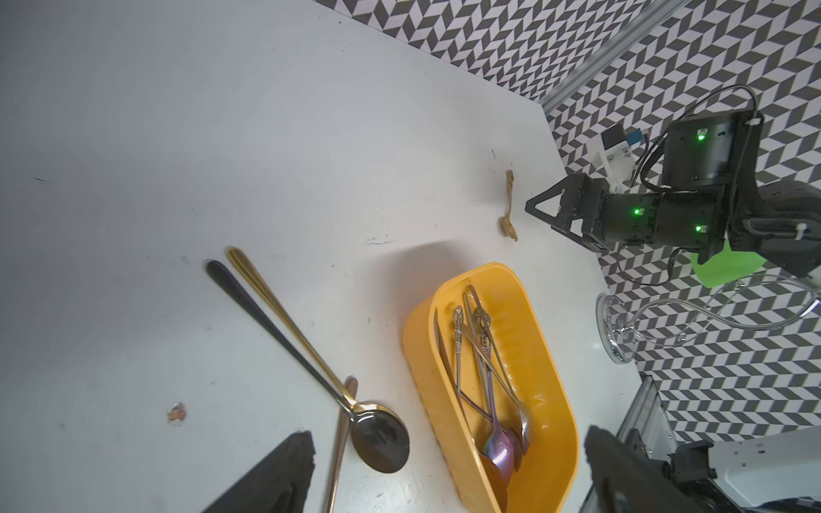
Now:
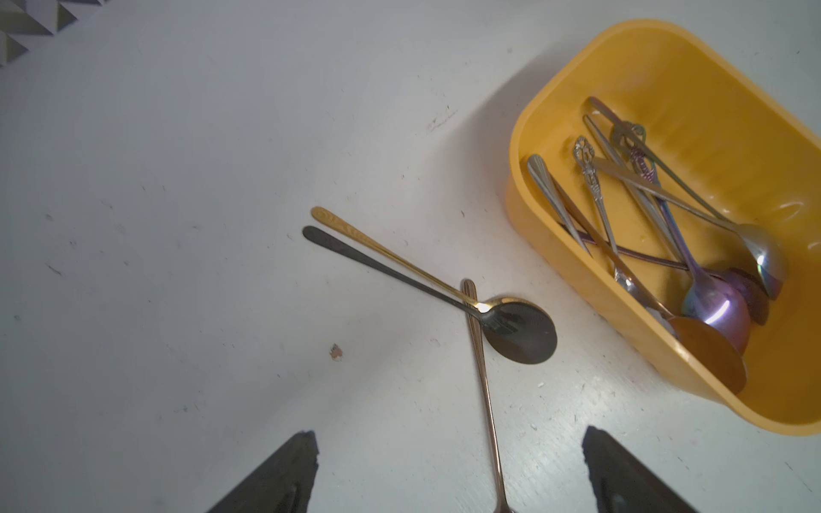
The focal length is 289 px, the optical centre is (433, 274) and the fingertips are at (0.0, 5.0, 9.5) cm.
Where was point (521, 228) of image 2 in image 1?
[409, 353]
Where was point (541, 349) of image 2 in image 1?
[393, 460]
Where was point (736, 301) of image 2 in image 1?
[509, 451]
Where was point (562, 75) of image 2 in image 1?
[468, 273]
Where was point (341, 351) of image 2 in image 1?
[184, 414]
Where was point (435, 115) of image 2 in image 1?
[375, 235]
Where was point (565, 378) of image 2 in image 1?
[399, 491]
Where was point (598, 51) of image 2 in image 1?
[486, 269]
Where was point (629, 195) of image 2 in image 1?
[474, 357]
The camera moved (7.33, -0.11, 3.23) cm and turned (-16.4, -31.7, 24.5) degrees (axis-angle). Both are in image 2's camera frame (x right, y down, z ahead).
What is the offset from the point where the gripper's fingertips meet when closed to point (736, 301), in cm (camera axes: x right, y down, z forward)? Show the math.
Same point in image 1: (509, 451)
Lens distortion: small, but non-square pixels can throw off triangulation
Estimated depth ≈ 21.0 cm
Right of the camera ≈ 22.1 cm
Down from the camera ≈ 1.7 cm
From the fingertips = (right, down, depth) - fingertips = (22.1, 1.7, 21.0) - (0.0, 5.0, 9.5) = (22.1, -3.3, 11.5) cm
Between the fingers? no
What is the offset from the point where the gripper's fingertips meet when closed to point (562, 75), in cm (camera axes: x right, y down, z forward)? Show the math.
Same point in image 1: (468, 273)
Lens distortion: small
With the camera's turn undone = (468, 273) rotated by (16.4, 31.7, -24.5) degrees = (640, 114)
Disparity in x = 640 - 562 = 78 px
Pixels from centre = 640 - 433 = 207 px
Depth = (focal length * move right - pixels from centre * move ahead) / disparity = (289 * 7.33 - 207 * 3.23) / 78 = (2118.37 - 668.61) / 78 = 1449.76 / 78 = 18.6 cm
Right of the camera ≈ 8.2 cm
Down from the camera ≈ -12.1 cm
From the fingertips = (right, down, depth) - fingertips = (8.2, -12.1, 18.6) - (0.0, 5.0, 9.5) = (8.2, -17.1, 9.1) cm
Between the fingers? no
